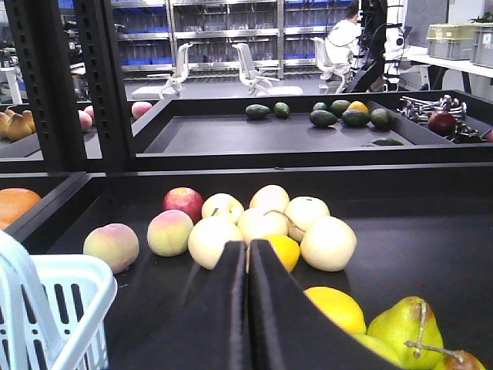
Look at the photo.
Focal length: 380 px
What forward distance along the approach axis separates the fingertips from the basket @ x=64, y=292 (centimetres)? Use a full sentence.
The approach depth from the fingertips to the basket @ x=64, y=292 is about 20.2 centimetres.
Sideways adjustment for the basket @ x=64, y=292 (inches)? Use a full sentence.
I need to move sideways to line up with the basket @ x=64, y=292, and the move is 6.7 inches to the left.
